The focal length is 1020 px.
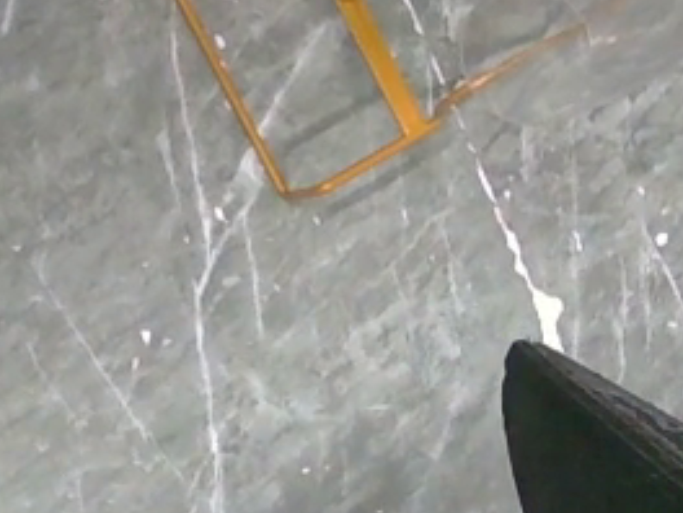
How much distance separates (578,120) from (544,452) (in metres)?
0.439

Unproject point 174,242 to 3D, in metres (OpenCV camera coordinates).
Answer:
(-0.079, -0.007, 0.472)

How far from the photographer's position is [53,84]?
452mm

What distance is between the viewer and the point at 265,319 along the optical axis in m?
0.487

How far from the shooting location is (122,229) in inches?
18.23

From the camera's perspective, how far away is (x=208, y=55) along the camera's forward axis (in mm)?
477

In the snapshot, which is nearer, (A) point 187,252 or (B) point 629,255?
(A) point 187,252

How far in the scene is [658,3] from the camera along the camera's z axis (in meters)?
0.293

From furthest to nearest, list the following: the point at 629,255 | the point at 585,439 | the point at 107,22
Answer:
the point at 629,255, the point at 107,22, the point at 585,439

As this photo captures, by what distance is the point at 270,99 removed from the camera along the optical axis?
1.608 feet

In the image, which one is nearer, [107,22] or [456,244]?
[107,22]

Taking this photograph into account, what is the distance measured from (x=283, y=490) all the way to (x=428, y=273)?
129 millimetres

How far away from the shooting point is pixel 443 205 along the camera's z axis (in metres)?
0.523

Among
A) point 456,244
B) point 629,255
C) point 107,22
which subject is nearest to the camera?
point 107,22

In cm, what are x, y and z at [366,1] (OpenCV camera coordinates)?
(1.2, -12.8, 51.0)

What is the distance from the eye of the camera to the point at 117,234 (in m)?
0.462

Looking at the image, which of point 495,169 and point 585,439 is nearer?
point 585,439

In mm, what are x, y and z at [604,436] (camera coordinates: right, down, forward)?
(29, 20, 118)

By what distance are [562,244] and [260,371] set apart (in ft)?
0.580

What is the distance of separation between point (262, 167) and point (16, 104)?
11.9 centimetres

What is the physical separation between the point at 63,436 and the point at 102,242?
9.0 cm

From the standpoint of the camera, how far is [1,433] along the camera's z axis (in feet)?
1.449

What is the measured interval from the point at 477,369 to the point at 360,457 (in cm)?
7.6
